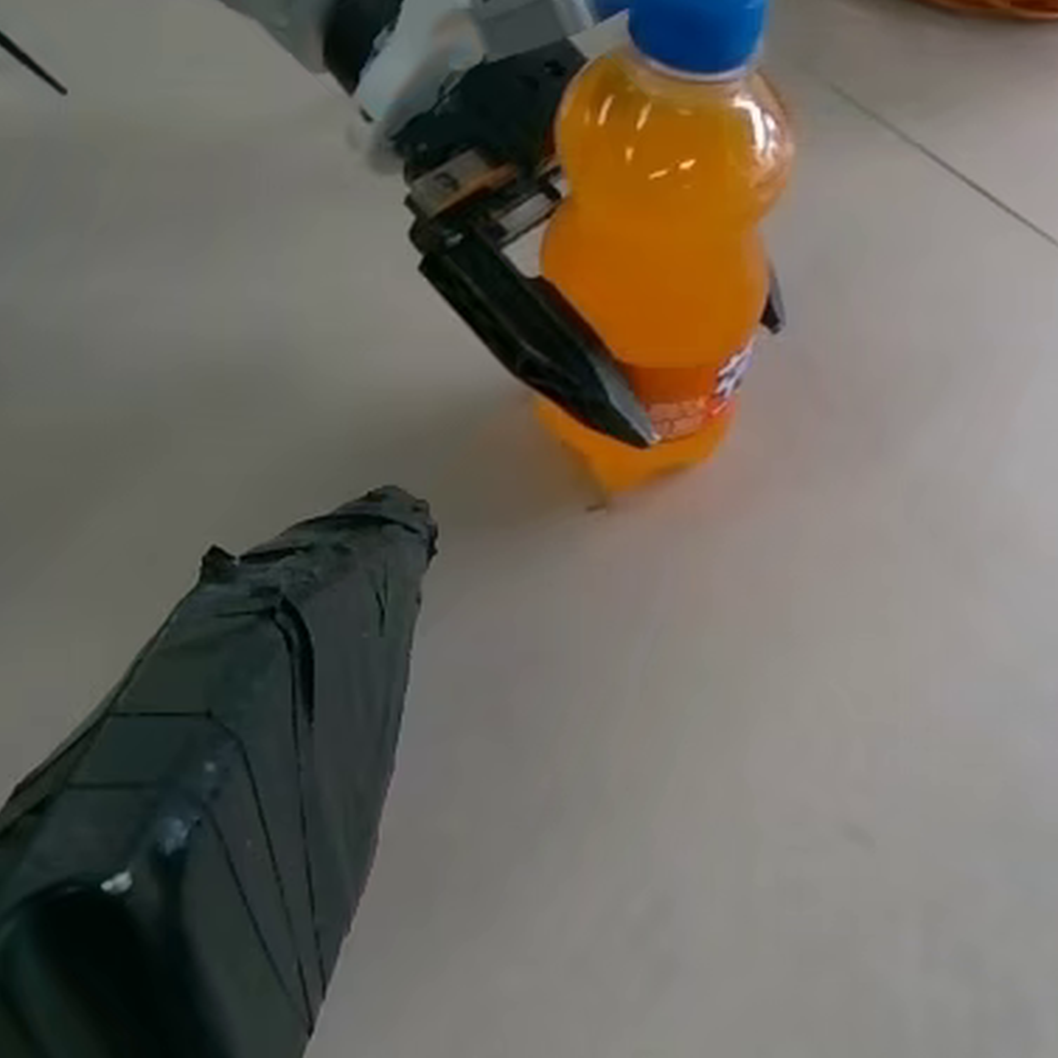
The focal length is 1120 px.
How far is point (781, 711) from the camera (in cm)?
28.5
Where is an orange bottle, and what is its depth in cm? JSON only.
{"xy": [674, 136], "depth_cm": 21.8}
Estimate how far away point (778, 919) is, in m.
0.255
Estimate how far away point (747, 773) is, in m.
0.275
